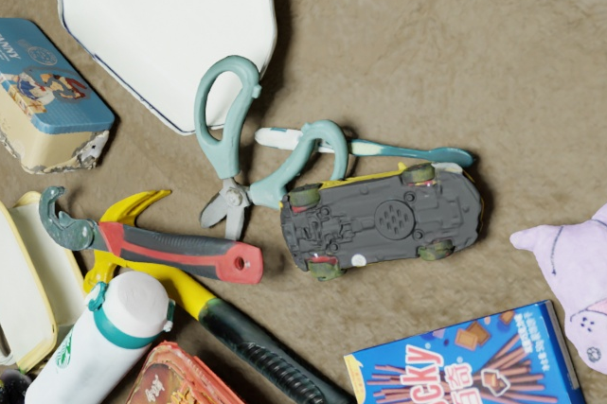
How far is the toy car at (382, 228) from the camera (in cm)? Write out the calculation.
Edge pixels: (283, 236), (482, 199)
Actual size ~ 14.5 cm
Size in the image = sqrt((482 - 283)**2 + (236 - 199)**2) = 202 px
Focal length ~ 870 px
Distance from the camera = focal length * actual size / size in the image = 870 * 14.5 / 202 = 62.5 cm
